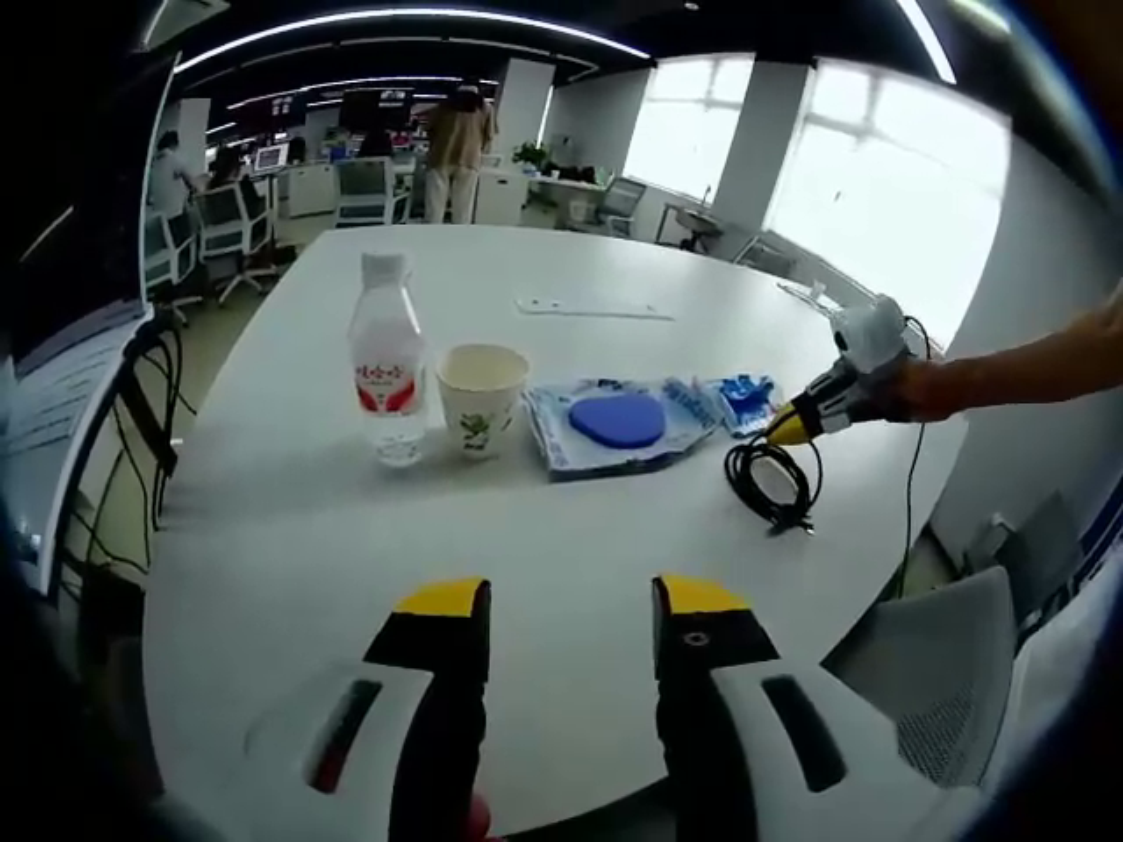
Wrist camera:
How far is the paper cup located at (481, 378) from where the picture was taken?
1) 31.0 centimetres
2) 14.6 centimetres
1) 31.0 centimetres
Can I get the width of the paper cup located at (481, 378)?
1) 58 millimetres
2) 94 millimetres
1) 58 millimetres
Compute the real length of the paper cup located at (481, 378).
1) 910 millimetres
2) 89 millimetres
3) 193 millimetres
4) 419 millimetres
2) 89 millimetres
